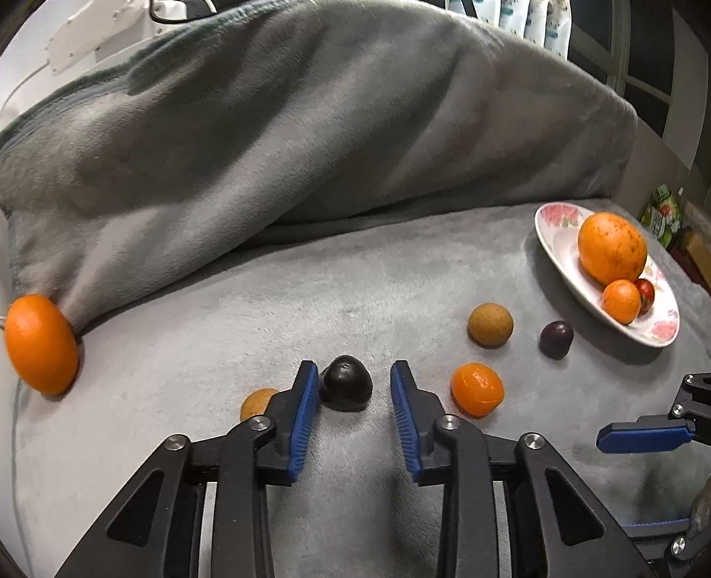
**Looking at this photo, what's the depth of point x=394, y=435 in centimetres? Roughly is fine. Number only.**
12

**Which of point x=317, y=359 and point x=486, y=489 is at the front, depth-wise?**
point x=486, y=489

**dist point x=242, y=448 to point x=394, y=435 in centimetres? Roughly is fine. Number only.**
8

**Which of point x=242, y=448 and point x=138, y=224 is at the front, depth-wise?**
point x=242, y=448

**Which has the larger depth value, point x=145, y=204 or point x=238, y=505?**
point x=145, y=204

